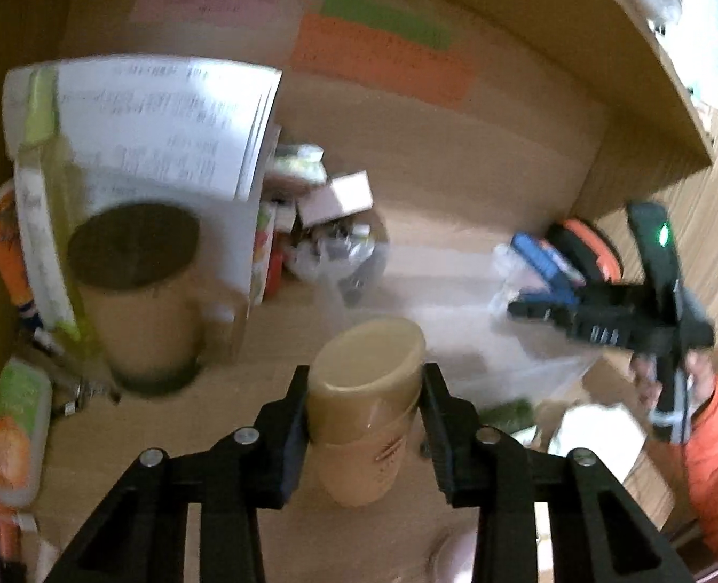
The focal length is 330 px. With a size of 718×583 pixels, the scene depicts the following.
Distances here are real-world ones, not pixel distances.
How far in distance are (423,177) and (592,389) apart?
0.360m

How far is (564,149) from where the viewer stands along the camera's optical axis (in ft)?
1.397

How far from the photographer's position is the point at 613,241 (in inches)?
17.12

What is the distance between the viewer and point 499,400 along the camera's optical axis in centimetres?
24.9

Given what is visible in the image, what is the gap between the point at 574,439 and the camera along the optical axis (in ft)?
0.662

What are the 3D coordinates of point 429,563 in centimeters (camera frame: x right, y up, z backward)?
(4.5, -18.1, -15.9)

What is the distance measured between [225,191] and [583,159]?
0.578 meters

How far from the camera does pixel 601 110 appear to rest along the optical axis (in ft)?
1.265

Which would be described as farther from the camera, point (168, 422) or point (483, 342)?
point (483, 342)

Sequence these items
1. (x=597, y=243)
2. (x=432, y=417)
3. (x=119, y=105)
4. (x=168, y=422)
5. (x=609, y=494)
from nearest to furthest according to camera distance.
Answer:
(x=609, y=494) < (x=432, y=417) < (x=119, y=105) < (x=168, y=422) < (x=597, y=243)

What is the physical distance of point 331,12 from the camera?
9.32 inches

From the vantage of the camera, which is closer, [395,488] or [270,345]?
[395,488]

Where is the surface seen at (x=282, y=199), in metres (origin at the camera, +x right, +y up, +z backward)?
(-0.065, 0.078, -0.266)

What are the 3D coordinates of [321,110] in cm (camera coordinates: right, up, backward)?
(-4.1, 19.1, -30.9)

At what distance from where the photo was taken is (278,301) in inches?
12.81

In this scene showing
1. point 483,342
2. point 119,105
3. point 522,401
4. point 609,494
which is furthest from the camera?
point 483,342

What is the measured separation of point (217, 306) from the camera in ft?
0.598

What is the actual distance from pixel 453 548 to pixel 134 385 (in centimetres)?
25.3

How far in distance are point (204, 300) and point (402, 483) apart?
0.183 metres

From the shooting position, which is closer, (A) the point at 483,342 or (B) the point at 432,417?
(B) the point at 432,417

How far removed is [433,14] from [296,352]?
1.253ft

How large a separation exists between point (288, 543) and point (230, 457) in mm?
148

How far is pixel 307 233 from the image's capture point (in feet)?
1.032
